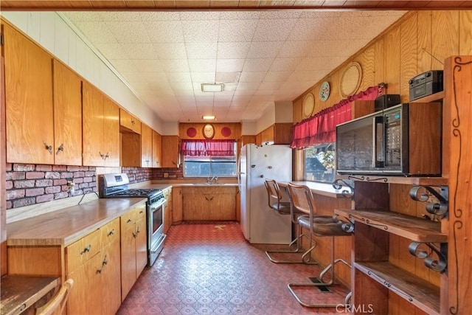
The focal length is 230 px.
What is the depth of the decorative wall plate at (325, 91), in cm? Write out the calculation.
Endpoints: (325, 80), (324, 101)
Actual size ≈ 27.2 cm
Size in pixels = √((325 − 324)² + (101 − 80)²) = 21 px
Distance from the camera = focal length × actual size / size in pixels = 230 × 27.2 / 21 = 297.9 cm
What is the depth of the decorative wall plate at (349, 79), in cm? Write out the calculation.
Endpoints: (357, 61), (343, 97)
Actual size ≈ 40.8 cm
Size in pixels = √((357 − 343)² + (97 − 61)²) = 39 px
Distance from the camera = focal length × actual size / size in pixels = 230 × 40.8 / 39 = 240.6 cm
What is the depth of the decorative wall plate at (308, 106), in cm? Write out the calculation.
Endpoints: (309, 93), (307, 117)
Actual size ≈ 37.5 cm
Size in pixels = √((309 − 307)² + (117 − 93)²) = 24 px
Distance from the camera = focal length × actual size / size in pixels = 230 × 37.5 / 24 = 359.4 cm
